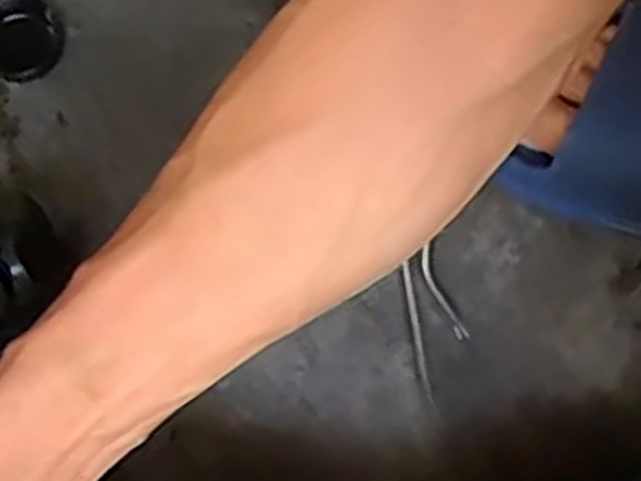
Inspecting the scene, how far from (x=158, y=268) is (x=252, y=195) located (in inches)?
1.57

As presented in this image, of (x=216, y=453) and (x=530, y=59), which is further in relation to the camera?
(x=216, y=453)

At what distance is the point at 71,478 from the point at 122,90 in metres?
0.233

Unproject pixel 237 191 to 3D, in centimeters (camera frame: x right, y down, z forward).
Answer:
(-2.7, -1.6, 30.5)

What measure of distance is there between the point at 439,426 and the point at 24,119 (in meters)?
0.263

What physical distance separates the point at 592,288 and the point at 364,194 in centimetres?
23.5

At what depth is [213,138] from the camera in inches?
12.03

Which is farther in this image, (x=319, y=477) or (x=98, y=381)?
(x=319, y=477)

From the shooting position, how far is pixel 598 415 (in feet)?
1.602

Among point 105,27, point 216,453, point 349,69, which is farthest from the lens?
point 105,27

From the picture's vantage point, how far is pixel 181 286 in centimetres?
31.4

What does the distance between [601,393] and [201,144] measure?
0.278 metres

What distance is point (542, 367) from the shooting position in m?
0.494

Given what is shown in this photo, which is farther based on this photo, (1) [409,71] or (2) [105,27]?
(2) [105,27]

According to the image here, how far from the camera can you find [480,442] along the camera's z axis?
1.581 feet

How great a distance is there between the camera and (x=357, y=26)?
0.291 meters

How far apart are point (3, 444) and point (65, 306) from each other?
5.0 centimetres

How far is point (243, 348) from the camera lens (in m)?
0.333

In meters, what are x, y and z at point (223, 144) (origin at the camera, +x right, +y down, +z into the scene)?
(-0.031, -0.031, 0.304)

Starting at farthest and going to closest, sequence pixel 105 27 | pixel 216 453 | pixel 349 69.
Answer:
pixel 105 27 > pixel 216 453 > pixel 349 69

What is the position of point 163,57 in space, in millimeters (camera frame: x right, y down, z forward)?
(-85, -99, 512)

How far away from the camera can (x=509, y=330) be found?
0.495 metres

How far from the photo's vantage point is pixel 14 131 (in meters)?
0.487
